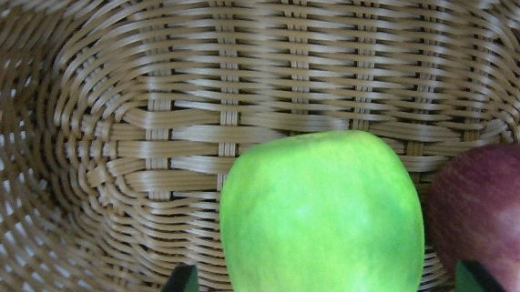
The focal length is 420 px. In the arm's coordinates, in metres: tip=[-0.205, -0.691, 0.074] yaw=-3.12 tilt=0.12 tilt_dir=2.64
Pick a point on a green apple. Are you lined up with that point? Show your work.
Green apple: at (322, 236)
Where the gripper would land: (324, 272)
Gap right in the image: about -0.002 m
Gap up in the image: about 0.019 m
Image right, in the arm's axes = (cos(yaw), sin(yaw)) = (cos(-3.12), sin(-3.12)) = (-1.000, -0.022)
Image up, in the arm's axes = (-sin(yaw), cos(yaw)) = (0.022, -1.000)
Move = gap right * image right + gap up * image up = -0.002 * (-1.000, -0.022) + 0.019 * (0.022, -1.000) = (0.002, -0.019) m
Goal = tip + move = (-0.205, -0.691) + (0.002, -0.019) = (-0.203, -0.710) m
Distance to move = sqrt(0.002^2 + (-0.019)^2) = 0.019 m
Lined up (within 0.02 m)? 0.019 < 0.02, so yes
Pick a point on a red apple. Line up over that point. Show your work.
Red apple: at (504, 204)
Where the gripper would land: (324, 272)
Gap right in the image: about 0.075 m
Gap up in the image: about 0.019 m
Image right, in the arm's axes = (cos(yaw), sin(yaw)) = (cos(-3.12), sin(-3.12)) = (-1.000, -0.022)
Image up, in the arm's axes = (-sin(yaw), cos(yaw)) = (0.022, -1.000)
Move = gap right * image right + gap up * image up = 0.075 * (-1.000, -0.022) + 0.019 * (0.022, -1.000) = (-0.075, -0.021) m
Goal = tip + move = (-0.205, -0.691) + (-0.075, -0.021) = (-0.280, -0.712) m
Distance to move = sqrt((-0.075)^2 + (-0.021)^2) = 0.078 m
Lined up to begin with (within 0.02 m)? 0.078 >= 0.02, so no
